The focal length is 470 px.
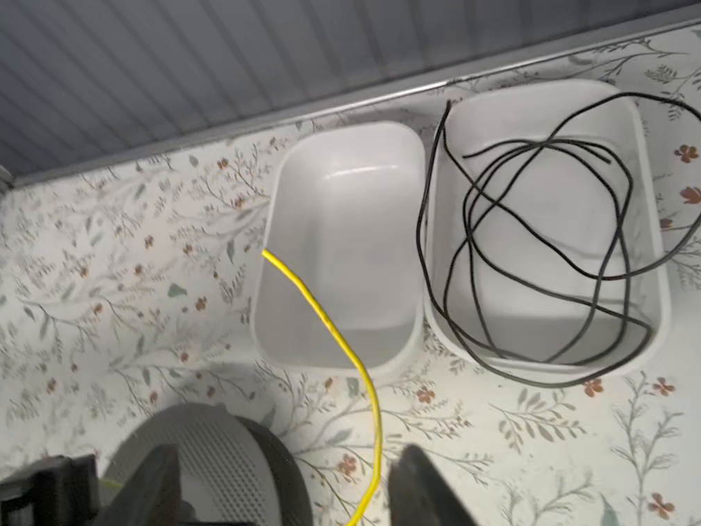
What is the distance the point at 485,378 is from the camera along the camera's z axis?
17.11 inches

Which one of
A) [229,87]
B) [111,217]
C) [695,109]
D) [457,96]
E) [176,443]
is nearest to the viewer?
[176,443]

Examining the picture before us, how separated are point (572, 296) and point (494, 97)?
18.3 centimetres

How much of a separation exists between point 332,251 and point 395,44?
0.836 feet

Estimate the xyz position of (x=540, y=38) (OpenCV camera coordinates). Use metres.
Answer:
(0.221, -0.249, 0.561)

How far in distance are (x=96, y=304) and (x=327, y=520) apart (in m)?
0.405

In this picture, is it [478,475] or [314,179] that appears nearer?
[478,475]

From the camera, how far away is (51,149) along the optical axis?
0.767 metres

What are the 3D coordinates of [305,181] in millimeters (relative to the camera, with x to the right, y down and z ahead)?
(-55, -91, 542)

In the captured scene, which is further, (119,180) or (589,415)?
(119,180)

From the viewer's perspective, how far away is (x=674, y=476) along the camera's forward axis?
37.7 centimetres

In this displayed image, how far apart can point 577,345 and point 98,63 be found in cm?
64.3

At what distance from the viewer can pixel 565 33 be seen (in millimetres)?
553

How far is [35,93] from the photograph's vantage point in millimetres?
641

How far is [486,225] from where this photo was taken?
47.8 centimetres

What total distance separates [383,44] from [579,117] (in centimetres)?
23.7

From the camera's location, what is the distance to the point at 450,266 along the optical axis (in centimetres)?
44.8

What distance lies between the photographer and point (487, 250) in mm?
470

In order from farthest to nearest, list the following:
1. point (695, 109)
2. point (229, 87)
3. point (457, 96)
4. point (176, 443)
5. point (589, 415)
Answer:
point (229, 87) → point (457, 96) → point (695, 109) → point (176, 443) → point (589, 415)

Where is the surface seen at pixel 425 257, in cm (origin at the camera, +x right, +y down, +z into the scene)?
(6.1, -0.7, 41.9)

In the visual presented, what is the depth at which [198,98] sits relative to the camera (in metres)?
0.650

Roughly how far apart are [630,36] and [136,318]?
651 mm

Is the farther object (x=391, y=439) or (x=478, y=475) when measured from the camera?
(x=391, y=439)
